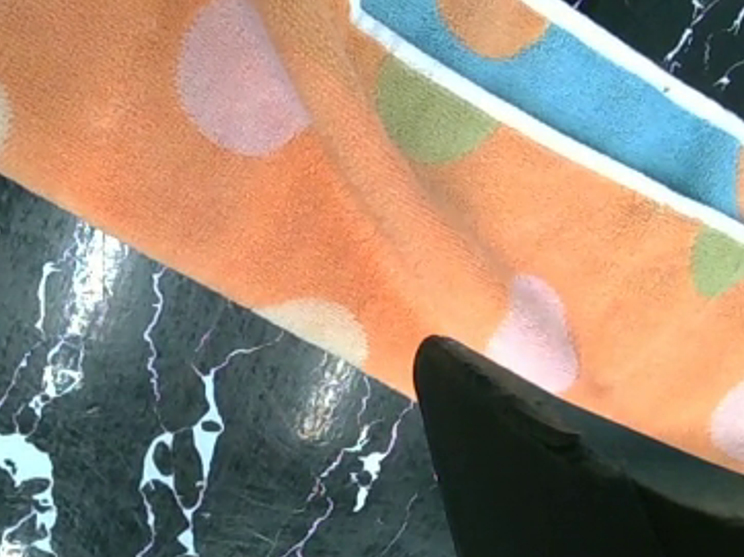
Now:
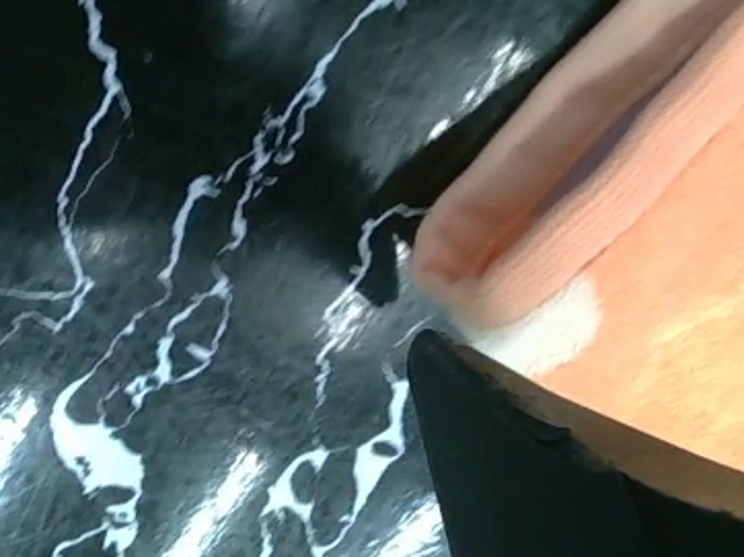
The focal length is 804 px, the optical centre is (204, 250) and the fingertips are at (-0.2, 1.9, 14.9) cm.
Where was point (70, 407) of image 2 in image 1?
out of view
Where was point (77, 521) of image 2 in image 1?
[13, 509]
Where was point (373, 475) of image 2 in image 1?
[208, 447]
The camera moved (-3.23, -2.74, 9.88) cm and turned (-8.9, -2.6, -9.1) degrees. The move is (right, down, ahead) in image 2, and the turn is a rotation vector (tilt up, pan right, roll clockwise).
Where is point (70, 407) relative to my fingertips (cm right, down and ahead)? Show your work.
Same point in image 1: out of view, so can't triangulate
Depth: about 16.4 cm
Right of the camera = (x - centre x) * depth / focal length = (70 - 204) * 16.4 / 804 = -2.7 cm
Down from the camera = (y - centre y) * depth / focal length = (407 - 250) * 16.4 / 804 = 3.2 cm
Offset = (right, down, depth) - fingertips = (-2.7, 3.2, 16.4) - (-0.2, 1.9, 14.9) = (-2.5, 1.3, 1.5) cm
Between the fingers? no
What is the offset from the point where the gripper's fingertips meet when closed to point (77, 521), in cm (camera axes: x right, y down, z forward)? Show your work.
Same point in image 1: (13, 509)
Lens distortion: small
Without the rotation = (13, 509) rotated by (8.9, 2.6, 9.1) degrees = (30, 347)
Disparity in y = 347 - 521 = -174 px
Pixels from centre = 347 - 250 = 97 px
Depth = (focal length * move down - pixels from centre * move ahead) / disparity = (804 * (-2.74) - 97 * 9.88) / (-174) = (-2202.96 - 958.36) / (-174) = -3161.32 / (-174) = 18.2 cm
Right of the camera = (x - centre x) * depth / focal length = (77 - 204) * 18.2 / 804 = -2.9 cm
Down from the camera = (y - centre y) * depth / focal length = (521 - 250) * 18.2 / 804 = 6.1 cm
Offset = (right, down, depth) - fingertips = (-2.9, 6.1, 18.2) - (-0.2, 1.9, 14.9) = (-2.7, 4.2, 3.3) cm
Between the fingers? no
